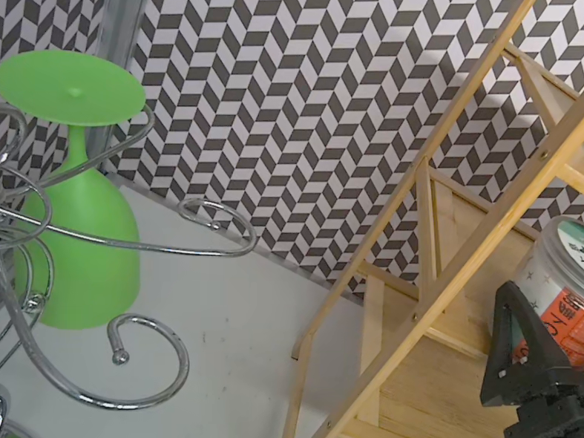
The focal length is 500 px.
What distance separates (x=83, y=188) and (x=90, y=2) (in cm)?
33.9

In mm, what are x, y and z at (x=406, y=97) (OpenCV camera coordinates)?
(155, -146, 635)

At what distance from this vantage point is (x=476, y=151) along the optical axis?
0.666 meters

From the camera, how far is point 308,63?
64.6 cm

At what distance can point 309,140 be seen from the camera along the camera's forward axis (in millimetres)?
697

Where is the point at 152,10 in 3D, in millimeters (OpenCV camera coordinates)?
(-160, -237, 664)

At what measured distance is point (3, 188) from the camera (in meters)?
0.258

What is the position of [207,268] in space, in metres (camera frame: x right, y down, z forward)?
(-0.106, 0.067, 0.721)

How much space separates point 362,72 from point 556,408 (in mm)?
462

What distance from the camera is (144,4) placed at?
0.656 metres

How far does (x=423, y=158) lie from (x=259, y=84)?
0.278 metres

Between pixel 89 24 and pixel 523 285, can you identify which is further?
pixel 89 24

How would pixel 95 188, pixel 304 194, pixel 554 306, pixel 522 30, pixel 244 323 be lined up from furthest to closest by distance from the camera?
1. pixel 304 194
2. pixel 244 323
3. pixel 522 30
4. pixel 95 188
5. pixel 554 306

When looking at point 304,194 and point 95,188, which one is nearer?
point 95,188

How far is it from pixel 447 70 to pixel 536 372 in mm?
422

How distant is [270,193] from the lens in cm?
75.1

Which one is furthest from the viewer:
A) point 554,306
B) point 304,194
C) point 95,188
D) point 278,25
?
point 304,194

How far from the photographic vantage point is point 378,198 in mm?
719

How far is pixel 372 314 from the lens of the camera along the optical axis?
1.771 ft

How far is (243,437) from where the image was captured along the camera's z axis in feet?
1.859

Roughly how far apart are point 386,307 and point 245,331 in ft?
0.677

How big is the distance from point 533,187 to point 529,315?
0.087 m

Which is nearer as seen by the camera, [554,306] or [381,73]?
[554,306]
